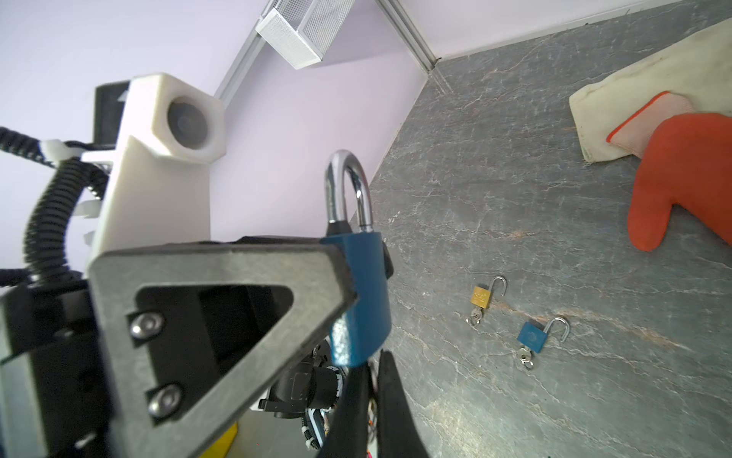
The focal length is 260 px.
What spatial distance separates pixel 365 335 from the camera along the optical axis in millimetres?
76

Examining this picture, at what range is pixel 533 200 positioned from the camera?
0.38 m

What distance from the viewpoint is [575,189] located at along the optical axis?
0.35 m

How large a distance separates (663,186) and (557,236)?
0.11m

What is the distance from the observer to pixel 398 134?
712 millimetres

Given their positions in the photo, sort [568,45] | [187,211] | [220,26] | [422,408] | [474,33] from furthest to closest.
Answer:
[474,33]
[220,26]
[568,45]
[422,408]
[187,211]

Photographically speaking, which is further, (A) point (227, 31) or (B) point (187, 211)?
(A) point (227, 31)

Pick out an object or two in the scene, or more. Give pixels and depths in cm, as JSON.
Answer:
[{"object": "small blue padlock", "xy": [533, 337], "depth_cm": 30.7}, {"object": "gold padlock", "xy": [481, 297], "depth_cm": 36.7}]

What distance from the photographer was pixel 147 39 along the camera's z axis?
1.516 ft

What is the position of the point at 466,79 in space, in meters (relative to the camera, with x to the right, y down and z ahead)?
(0.226, -0.308, 0.602)

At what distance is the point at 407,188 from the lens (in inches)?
23.41

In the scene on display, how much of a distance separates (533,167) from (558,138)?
0.05 metres

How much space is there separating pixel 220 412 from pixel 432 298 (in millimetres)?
400

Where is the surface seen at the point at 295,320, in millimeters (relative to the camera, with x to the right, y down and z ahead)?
(-20, 25, 69)

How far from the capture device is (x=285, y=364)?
0.231 ft

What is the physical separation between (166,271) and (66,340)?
34 millimetres

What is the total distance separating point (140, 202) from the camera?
0.11m

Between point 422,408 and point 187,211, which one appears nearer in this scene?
point 187,211
